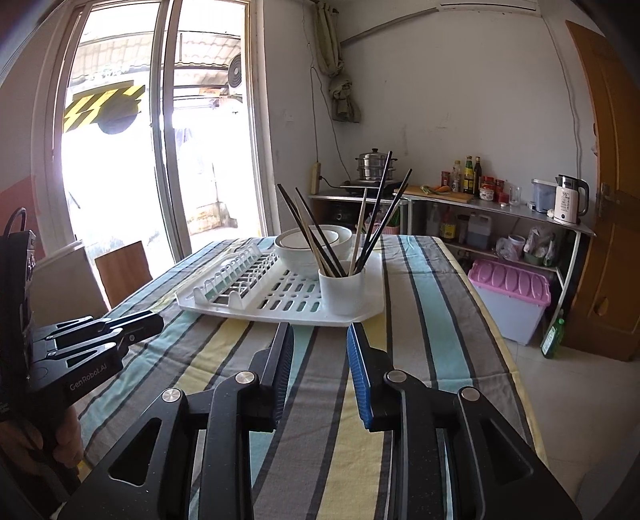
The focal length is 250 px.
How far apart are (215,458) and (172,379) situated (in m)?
0.29

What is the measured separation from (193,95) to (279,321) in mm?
3409

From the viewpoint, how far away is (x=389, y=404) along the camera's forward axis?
7.0 centimetres

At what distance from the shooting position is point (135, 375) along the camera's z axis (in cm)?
25.5

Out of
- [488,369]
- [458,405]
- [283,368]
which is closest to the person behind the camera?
[458,405]

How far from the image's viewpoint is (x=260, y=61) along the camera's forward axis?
1168 mm

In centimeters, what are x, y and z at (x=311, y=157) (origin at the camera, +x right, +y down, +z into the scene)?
(-5.1, -79.7, 163.6)

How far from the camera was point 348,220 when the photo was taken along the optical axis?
1727 mm

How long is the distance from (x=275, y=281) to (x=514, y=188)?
5.076 feet

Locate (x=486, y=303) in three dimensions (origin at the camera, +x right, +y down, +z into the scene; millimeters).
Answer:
(920, 189, 1113)

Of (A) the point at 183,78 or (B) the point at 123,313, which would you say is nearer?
(B) the point at 123,313

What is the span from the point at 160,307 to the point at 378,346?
16.51 inches

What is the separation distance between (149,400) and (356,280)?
325mm

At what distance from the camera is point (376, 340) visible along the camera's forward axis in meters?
0.31

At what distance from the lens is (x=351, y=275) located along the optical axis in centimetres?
35.5

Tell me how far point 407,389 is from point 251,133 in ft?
5.57

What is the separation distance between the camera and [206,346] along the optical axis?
1.049 ft

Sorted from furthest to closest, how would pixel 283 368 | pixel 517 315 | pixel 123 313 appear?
pixel 517 315, pixel 123 313, pixel 283 368

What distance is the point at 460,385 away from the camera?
0.730ft

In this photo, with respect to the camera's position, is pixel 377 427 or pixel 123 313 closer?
pixel 377 427

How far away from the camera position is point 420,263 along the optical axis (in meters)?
0.52

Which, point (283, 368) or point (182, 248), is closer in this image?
point (283, 368)

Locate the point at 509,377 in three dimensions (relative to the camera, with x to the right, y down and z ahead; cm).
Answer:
(23.1, 13.1, 20.8)
